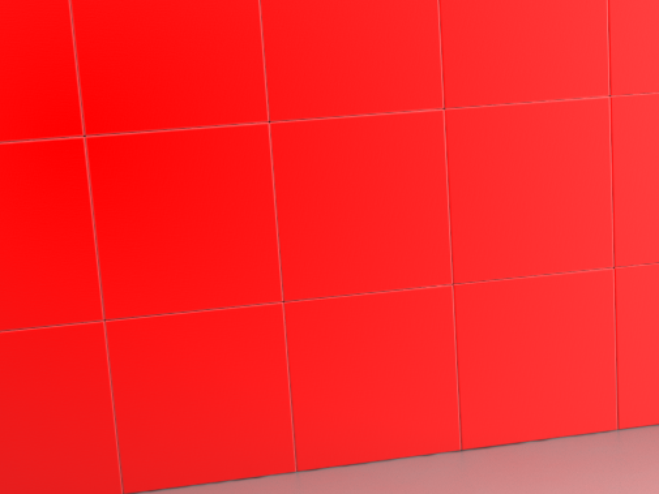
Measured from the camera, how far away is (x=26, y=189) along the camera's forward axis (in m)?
3.07

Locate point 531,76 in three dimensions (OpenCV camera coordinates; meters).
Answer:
(0.57, -0.48, 3.35)

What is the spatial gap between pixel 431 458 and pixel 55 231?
125cm

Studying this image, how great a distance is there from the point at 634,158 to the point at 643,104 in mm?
155

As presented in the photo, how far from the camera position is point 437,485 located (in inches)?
122

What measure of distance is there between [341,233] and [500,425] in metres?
0.76

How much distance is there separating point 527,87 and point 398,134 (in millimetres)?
401

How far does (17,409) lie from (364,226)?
3.57ft

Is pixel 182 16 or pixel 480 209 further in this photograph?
pixel 480 209

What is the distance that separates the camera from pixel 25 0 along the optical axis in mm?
3029

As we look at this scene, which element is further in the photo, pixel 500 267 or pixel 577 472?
pixel 500 267

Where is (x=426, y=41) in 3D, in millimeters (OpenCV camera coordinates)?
(266, -568, 3272)

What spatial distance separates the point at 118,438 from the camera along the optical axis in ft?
10.4

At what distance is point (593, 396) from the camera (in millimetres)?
3487

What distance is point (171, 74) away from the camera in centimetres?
313

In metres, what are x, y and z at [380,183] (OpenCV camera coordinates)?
(0.14, -0.18, 3.28)

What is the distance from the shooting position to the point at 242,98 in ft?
10.4

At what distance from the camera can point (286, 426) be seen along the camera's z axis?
329 cm

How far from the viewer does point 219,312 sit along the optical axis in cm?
321

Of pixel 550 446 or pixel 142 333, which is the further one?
pixel 550 446

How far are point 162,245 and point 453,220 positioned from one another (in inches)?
32.8
